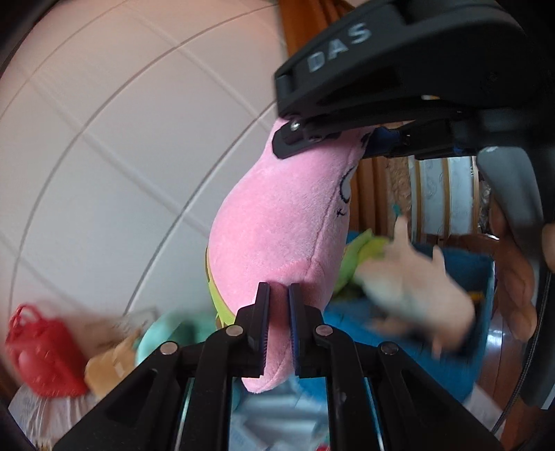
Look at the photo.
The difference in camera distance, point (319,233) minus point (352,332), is -0.121 meters.
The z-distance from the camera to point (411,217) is 1.109 meters.
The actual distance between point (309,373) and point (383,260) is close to 0.319 meters.
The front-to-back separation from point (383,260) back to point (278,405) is 0.059 meters.
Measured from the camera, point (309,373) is 0.060 meters away.
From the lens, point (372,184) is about 0.871 meters away.
